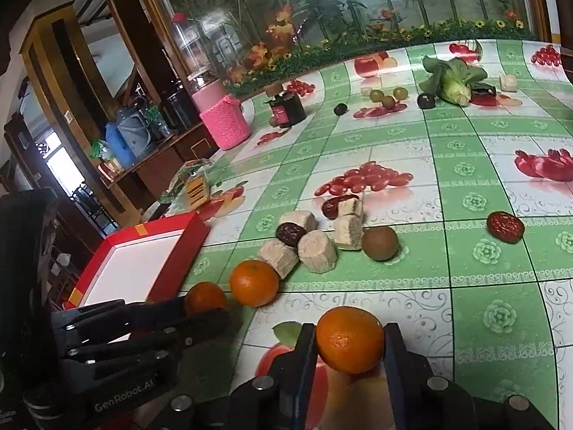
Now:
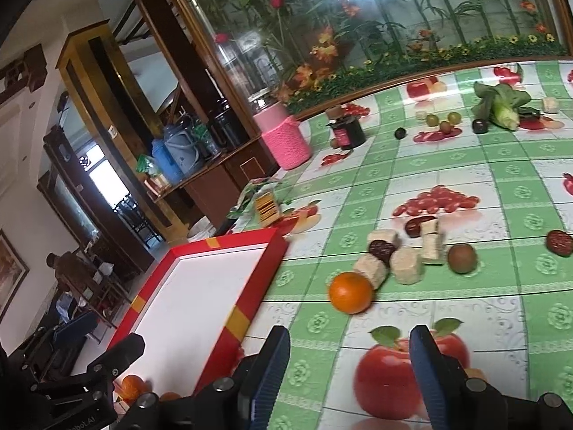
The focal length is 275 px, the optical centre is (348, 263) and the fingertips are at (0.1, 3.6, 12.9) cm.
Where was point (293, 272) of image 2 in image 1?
[209, 260]
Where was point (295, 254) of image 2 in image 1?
[214, 240]
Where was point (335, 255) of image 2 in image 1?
[250, 240]
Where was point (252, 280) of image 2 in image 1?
[165, 269]
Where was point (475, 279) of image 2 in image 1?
[396, 268]
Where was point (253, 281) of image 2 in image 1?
[167, 270]
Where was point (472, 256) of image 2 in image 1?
[392, 241]
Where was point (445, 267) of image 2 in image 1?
[363, 253]
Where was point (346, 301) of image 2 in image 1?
[247, 291]
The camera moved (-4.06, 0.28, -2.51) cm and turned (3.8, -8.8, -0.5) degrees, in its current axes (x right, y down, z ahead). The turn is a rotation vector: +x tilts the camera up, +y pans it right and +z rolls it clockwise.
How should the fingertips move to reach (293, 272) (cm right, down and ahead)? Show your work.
In image 1: (209, 260)
Lens distortion: too large to triangulate
Depth ≈ 29.9 cm
Right of the camera ≈ -6.1 cm
Down from the camera ≈ 1.1 cm
From the fingertips = (right, down, depth) - fingertips = (-6.1, 1.1, 29.9) - (0.1, 3.6, 12.9) = (-6.2, -2.5, 17.0) cm
Between the fingers? no
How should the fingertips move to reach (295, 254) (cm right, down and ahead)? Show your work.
In image 1: (214, 240)
Lens distortion: too large to triangulate
Depth ≈ 32.1 cm
Right of the camera = (x - centre x) * depth / focal length = (295 - 348) * 32.1 / 275 = -6.2 cm
Down from the camera = (y - centre y) * depth / focal length = (254 - 263) * 32.1 / 275 = -1.1 cm
From the fingertips = (right, down, depth) - fingertips = (-6.2, -1.1, 32.1) - (0.1, 3.6, 12.9) = (-6.3, -4.7, 19.2) cm
Between the fingers? no
